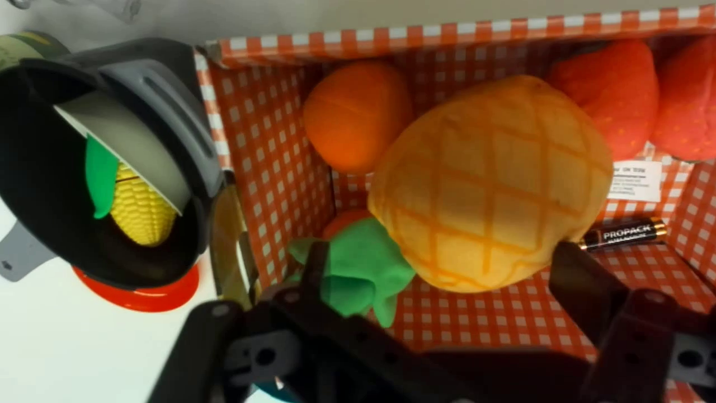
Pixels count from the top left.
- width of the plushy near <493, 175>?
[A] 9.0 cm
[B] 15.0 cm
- [A] 9.0 cm
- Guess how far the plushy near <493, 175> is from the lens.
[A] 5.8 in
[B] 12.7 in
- [A] 5.8 in
